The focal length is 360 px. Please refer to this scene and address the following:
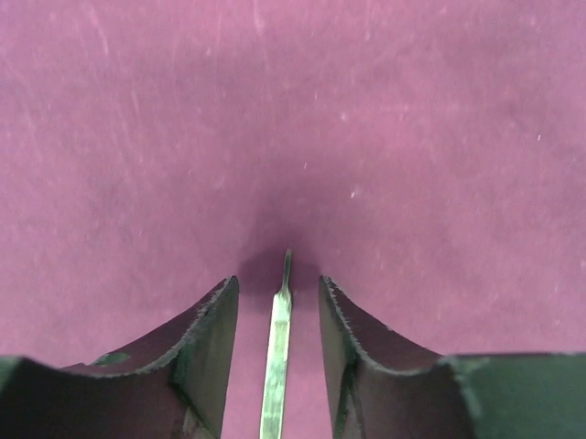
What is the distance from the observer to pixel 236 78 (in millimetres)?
130

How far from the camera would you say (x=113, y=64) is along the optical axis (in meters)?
0.13

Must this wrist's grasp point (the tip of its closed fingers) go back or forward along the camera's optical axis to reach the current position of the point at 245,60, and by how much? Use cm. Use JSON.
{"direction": "back", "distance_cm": 2.0}

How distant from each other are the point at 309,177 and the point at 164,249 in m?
0.07

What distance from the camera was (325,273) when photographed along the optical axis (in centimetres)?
15.5

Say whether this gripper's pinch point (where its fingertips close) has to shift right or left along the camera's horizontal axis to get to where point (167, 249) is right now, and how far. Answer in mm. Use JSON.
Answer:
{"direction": "left", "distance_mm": 49}

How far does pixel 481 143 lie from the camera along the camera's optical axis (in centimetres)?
13.5

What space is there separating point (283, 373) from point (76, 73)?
15.5cm

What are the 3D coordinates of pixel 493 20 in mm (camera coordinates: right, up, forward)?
(67, 69, 121)

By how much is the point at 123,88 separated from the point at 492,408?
0.15 metres

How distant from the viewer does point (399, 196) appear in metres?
0.14

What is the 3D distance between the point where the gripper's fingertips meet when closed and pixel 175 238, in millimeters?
48

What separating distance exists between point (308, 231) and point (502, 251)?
8.2cm

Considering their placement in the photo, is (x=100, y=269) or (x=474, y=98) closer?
(x=474, y=98)

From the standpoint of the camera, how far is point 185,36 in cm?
12.5

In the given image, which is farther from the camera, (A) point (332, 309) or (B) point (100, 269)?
(B) point (100, 269)

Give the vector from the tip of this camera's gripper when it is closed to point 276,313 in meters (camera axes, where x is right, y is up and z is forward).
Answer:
(-0.002, -0.017, 0.014)

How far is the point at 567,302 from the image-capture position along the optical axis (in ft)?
0.51

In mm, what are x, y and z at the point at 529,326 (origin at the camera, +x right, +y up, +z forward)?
(105, -47, 161)

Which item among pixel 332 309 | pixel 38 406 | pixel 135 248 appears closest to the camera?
pixel 38 406

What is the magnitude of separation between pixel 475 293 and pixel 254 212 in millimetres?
103

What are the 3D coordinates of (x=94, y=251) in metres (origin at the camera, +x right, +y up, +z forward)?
(-0.089, -0.012, 0.155)

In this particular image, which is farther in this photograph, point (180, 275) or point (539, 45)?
point (180, 275)

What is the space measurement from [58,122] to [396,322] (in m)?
0.16

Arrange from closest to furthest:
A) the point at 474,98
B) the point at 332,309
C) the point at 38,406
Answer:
the point at 38,406 → the point at 332,309 → the point at 474,98

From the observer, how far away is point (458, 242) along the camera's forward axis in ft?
0.49

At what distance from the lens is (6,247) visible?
0.507 ft
